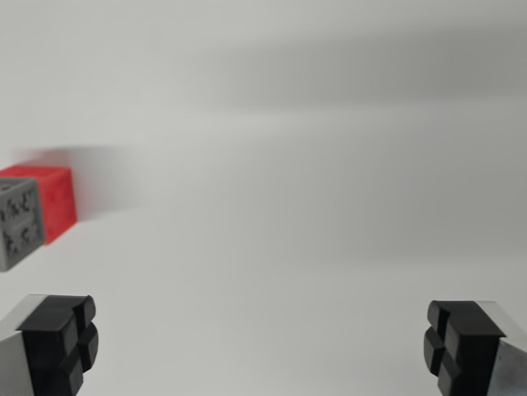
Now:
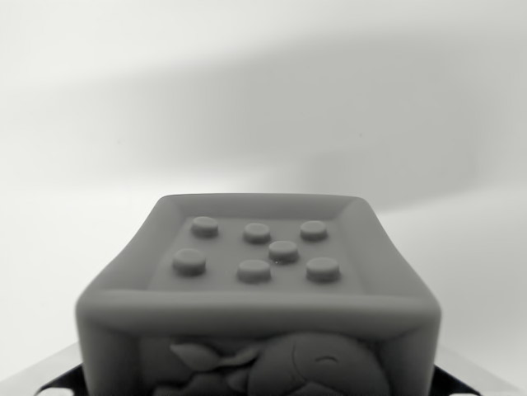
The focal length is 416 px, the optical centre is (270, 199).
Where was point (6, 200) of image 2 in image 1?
out of view
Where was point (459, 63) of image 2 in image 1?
[124, 39]
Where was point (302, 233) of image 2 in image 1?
out of view
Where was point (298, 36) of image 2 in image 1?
[38, 15]
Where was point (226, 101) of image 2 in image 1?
[2, 46]
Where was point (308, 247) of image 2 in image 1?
out of view
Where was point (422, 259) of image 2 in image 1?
[115, 151]
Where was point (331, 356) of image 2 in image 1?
out of view
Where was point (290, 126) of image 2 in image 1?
[36, 63]
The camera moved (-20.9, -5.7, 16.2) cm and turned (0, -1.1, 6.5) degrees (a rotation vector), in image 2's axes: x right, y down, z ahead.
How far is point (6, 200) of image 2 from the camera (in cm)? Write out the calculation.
Match in image 1: out of view, so can't triangulate
Estimated depth ≈ 20.3 cm
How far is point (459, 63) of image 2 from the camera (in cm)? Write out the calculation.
Match in image 1: (124, 39)
Lens distortion: small
With the camera's turn undone = (124, 39) rotated by (0, 1.1, -6.5) degrees = (116, 57)
Shift in x = 116 - 459 = -343 px
Pixels from centre = 116 - 270 = -154 px
Depth = (focal length * move right - pixels from centre * move ahead) / shift = (416 * (-20.9) - (-154) * 16.2) / (-343) = (-8694.4 - (-2494.8)) / (-343) = -6199.6 / (-343) = 18.1 cm
